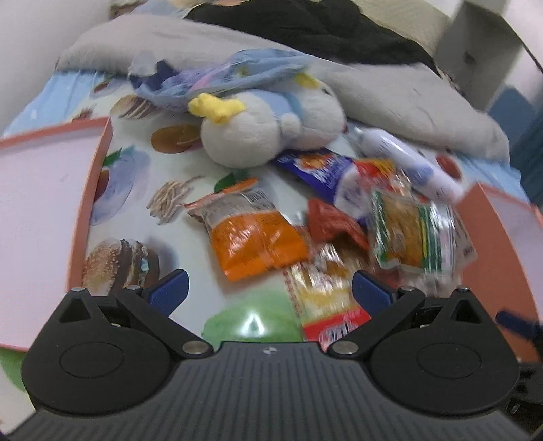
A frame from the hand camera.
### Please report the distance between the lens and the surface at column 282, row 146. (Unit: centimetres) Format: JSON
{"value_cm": 30.7}

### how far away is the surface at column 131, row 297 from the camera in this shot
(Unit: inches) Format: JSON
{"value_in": 3.2}

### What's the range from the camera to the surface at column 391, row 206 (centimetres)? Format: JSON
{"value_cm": 29.3}

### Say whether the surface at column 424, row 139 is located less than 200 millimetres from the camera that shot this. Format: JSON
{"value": false}

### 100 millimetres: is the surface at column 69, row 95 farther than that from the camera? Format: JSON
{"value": true}

